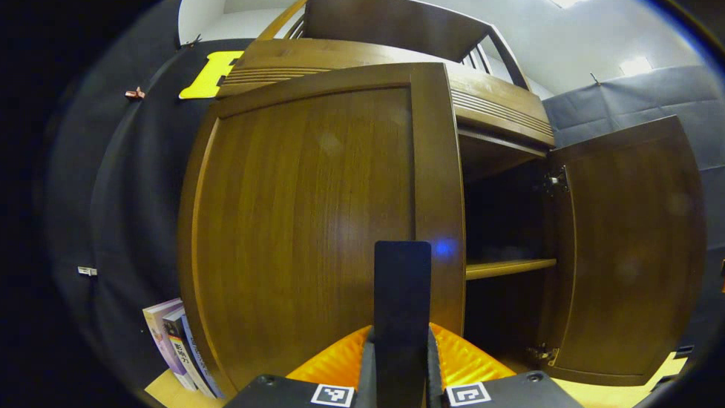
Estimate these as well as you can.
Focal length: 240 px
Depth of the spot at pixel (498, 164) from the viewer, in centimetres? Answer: 43.0 cm
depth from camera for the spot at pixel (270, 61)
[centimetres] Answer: 27.3 cm
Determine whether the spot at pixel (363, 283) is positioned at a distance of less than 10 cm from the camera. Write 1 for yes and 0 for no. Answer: 0
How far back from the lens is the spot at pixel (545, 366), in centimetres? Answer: 26.4 cm
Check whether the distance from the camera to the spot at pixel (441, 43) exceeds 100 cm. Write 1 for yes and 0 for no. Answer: 0
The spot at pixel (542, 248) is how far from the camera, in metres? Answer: 0.363 m
